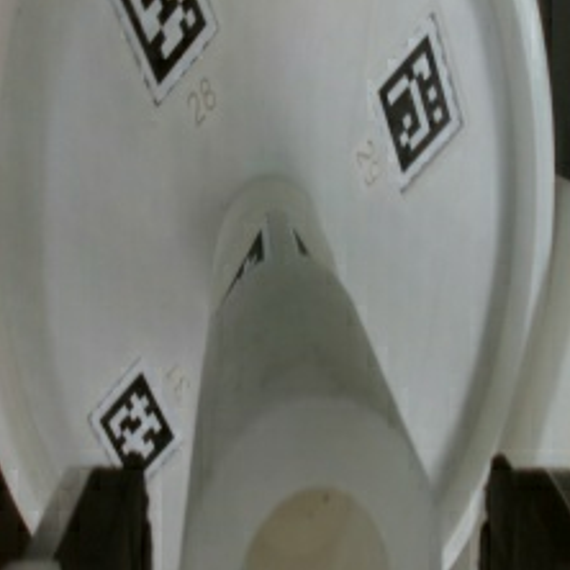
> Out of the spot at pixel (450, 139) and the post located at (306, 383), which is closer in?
The post located at (306, 383).
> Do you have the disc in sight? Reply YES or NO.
YES.
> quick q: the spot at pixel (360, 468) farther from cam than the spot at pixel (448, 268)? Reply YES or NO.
NO.
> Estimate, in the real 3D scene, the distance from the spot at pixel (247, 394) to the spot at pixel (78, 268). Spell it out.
Eleven centimetres.
